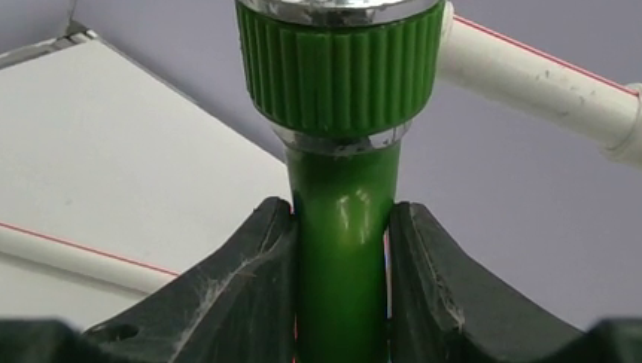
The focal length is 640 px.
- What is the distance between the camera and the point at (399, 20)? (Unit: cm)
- about 10.4 cm
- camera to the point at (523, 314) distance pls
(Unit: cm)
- about 8.1 cm
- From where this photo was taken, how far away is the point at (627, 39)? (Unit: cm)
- about 58.5 cm
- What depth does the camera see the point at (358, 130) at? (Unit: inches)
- about 4.5 in
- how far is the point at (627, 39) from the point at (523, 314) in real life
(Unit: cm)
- about 58.9 cm
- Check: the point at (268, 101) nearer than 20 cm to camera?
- yes
